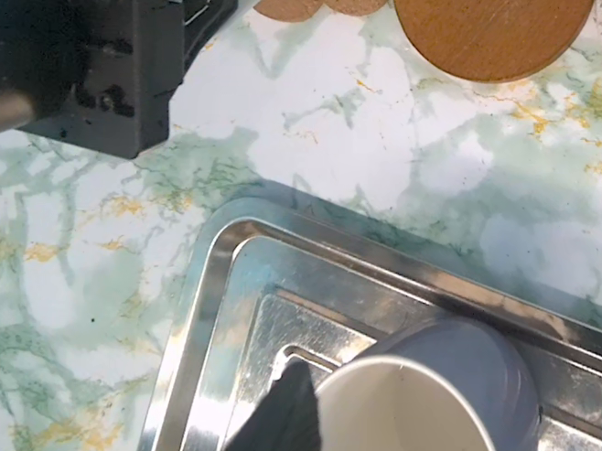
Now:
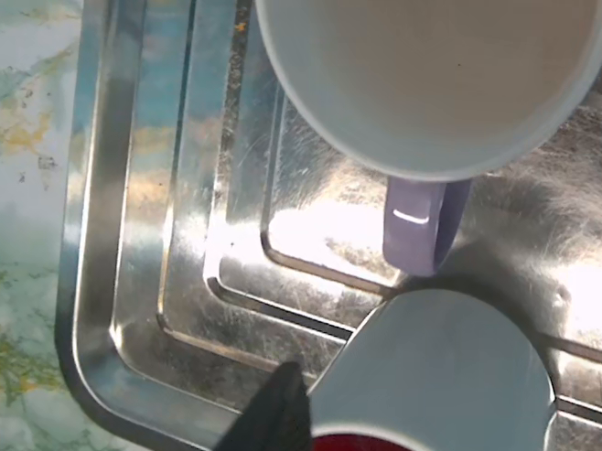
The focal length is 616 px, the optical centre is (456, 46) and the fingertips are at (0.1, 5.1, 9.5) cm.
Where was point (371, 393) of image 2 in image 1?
out of view
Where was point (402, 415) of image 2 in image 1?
out of view
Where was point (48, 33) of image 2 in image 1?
[132, 360]
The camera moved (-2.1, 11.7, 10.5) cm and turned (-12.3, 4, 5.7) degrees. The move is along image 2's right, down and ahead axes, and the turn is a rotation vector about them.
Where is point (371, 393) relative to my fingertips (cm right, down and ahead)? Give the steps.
In image 1: out of view, so can't triangulate
Depth ≈ 16.5 cm
Right of the camera ≈ -2.3 cm
Down from the camera ≈ 8.7 cm
From the fingertips = (right, down, depth) - fingertips = (-2.3, 8.7, 16.5) - (0.1, 5.1, 9.5) = (-2.4, 3.6, 7.0) cm
Between the fingers? no
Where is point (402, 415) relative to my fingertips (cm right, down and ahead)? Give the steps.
In image 1: out of view, so can't triangulate
Depth ≈ 15.6 cm
Right of the camera ≈ -1.4 cm
Down from the camera ≈ 8.8 cm
From the fingertips = (right, down, depth) - fingertips = (-1.4, 8.8, 15.6) - (0.1, 5.1, 9.5) = (-1.5, 3.7, 6.1) cm
Between the fingers? no
